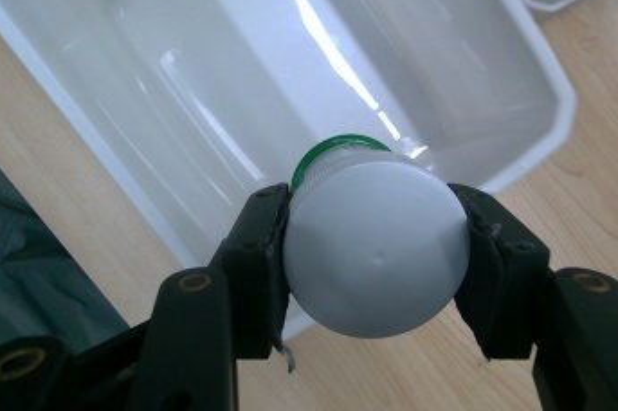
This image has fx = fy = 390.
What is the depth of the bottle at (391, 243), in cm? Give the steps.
Actual size ~ 4.1 cm
Endpoints: (287, 226), (469, 256)
Size in the image = sqrt((469 - 287)**2 + (256 - 226)**2) = 184 px
Depth = focal length * actual size / size in the image = 390 * 4.1 / 184 = 8.7 cm
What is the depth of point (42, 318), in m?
0.399
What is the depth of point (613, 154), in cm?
30.0
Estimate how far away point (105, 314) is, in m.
0.401
